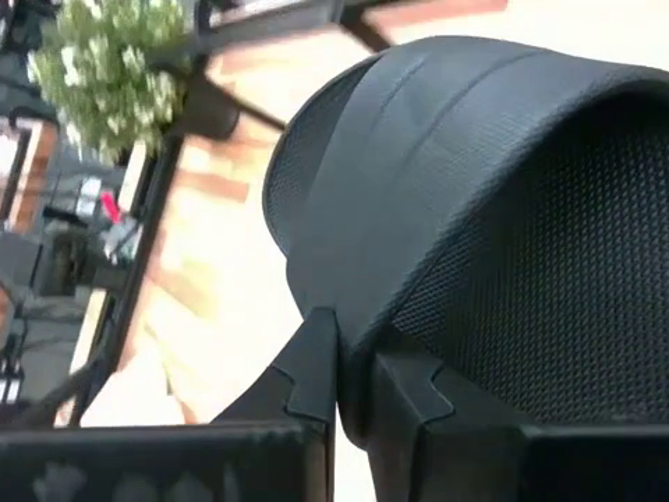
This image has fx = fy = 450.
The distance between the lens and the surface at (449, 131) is 9.2 centimeters.
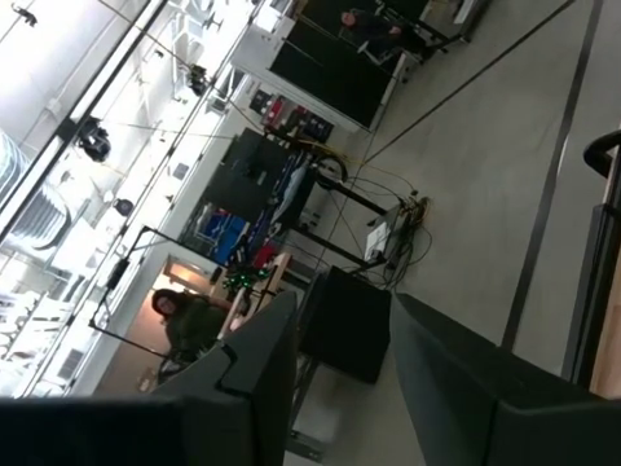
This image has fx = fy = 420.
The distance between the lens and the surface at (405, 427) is 218.4 centimeters.
